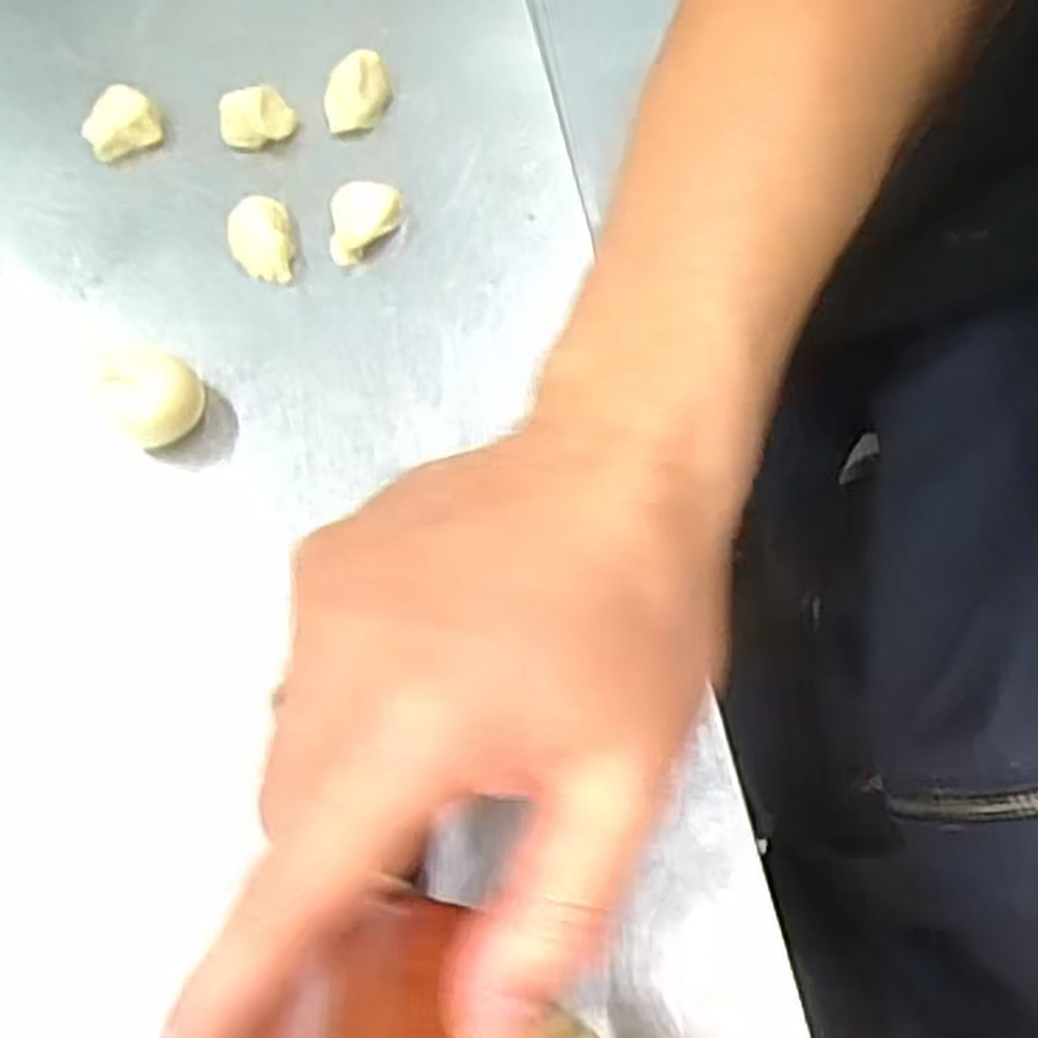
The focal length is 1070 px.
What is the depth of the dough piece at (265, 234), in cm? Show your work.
Edges: (261, 195), (261, 280)
Actual size ≈ 3.1 cm
Size in pixels = 280 - 195 = 85 px
Distance = focal length × actual size / size in pixels = 1070 × 3.1 / 85 = 39.0 cm
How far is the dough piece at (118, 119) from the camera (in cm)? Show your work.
Edges: (81, 127), (164, 128)
Actual size ≈ 3.1 cm
Size in pixels = √((164 - 81)² + (128 - 127)²) = 83 px
Distance = focal length × actual size / size in pixels = 1070 × 3.1 / 83 = 40.0 cm
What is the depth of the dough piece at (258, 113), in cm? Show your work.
Edges: (218, 118), (297, 119)
Actual size ≈ 2.9 cm
Size in pixels = √((297 - 218)² + (119 - 118)²) = 79 px
Distance = focal length × actual size / size in pixels = 1070 × 2.9 / 79 = 39.3 cm
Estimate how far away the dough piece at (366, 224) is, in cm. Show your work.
Edges: (356, 180), (355, 265)
Actual size ≈ 3.1 cm
Size in pixels = √((356 - 355)² + (265 - 180)²) = 85 px
Distance = focal length × actual size / size in pixels = 1070 × 3.1 / 85 = 39.0 cm
